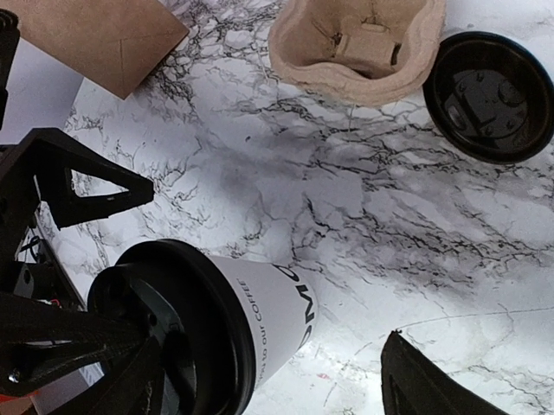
(1) Lateral offset direction of the brown paper bag at (x=112, y=41) relative to the TCP: left or right?
Solution: left
(2) I need the approach-axis distance from the fingertips to the black lid at (x=489, y=92). Use m. Digits only.
Solution: 0.102
(3) How much more forward travel do the fingers need to be level with the brown paper bag at (x=112, y=41) in m? Digits only.
Solution: 0.252
